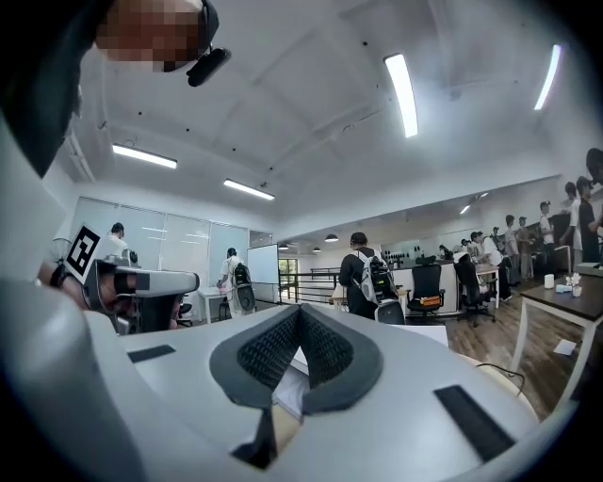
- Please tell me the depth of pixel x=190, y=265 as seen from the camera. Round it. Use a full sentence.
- The depth of pixel x=190, y=265 is 2.9 meters.
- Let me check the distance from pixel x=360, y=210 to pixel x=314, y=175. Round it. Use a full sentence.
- The straight-line distance between pixel x=360, y=210 and pixel x=314, y=175 is 1.7 meters.
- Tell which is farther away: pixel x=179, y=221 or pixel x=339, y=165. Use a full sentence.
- Of pixel x=179, y=221 and pixel x=339, y=165, the more remote from the camera is pixel x=339, y=165.
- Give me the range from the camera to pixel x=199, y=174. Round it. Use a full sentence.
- From the lens, pixel x=199, y=174 is about 3.1 meters away.
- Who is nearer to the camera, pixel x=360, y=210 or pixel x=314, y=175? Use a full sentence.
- Between pixel x=314, y=175 and pixel x=360, y=210, the nearer to the camera turns out to be pixel x=360, y=210.
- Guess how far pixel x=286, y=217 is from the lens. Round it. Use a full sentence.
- The camera depth at pixel x=286, y=217 is 4.6 meters.
